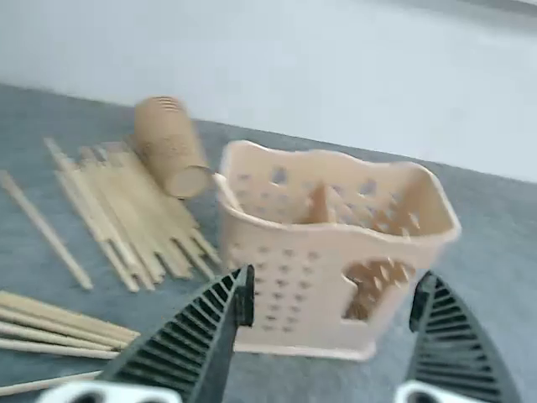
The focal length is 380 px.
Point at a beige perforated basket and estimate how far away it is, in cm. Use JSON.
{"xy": [336, 243], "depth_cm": 22.9}
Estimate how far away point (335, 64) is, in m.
0.52
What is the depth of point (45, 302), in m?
0.32
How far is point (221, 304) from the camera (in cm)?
10.3
